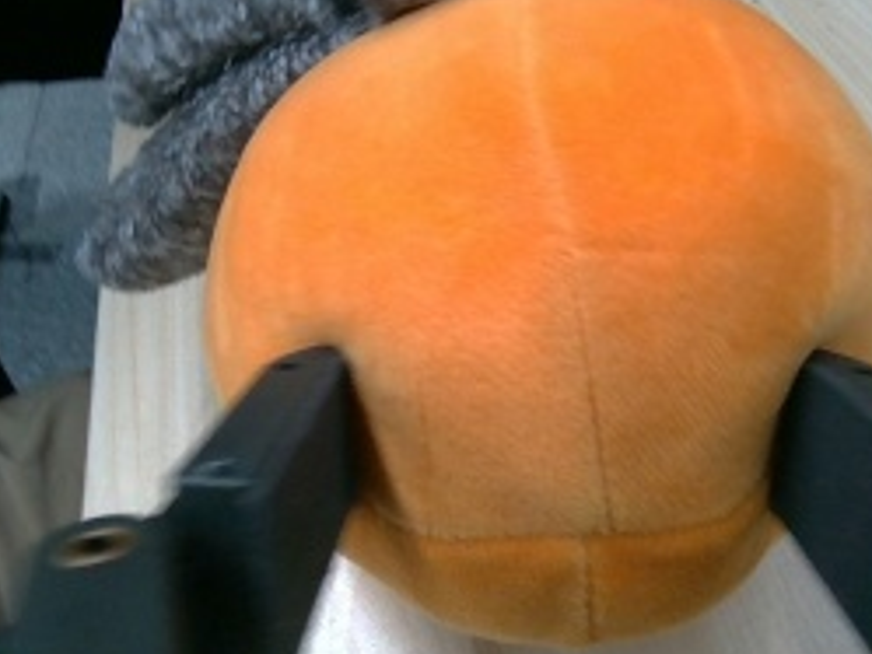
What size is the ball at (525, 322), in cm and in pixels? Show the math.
Actual size ≈ 8.5 cm
Edges: (357, 558), (750, 9)
Size in the image = √((750 − 357)² + (558 − 9)²) = 675 px
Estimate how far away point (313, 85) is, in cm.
9.7
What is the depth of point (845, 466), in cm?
8.0
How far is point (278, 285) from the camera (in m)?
0.091
